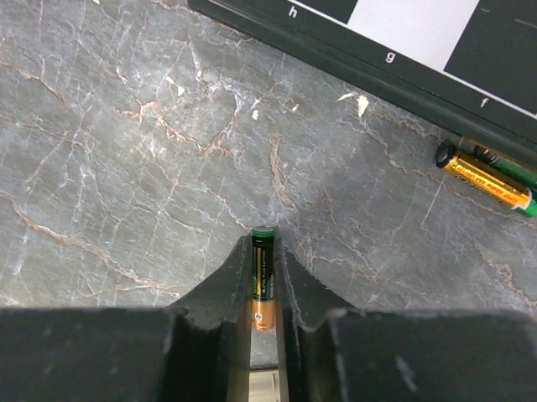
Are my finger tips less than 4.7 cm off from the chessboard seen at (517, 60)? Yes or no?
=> no
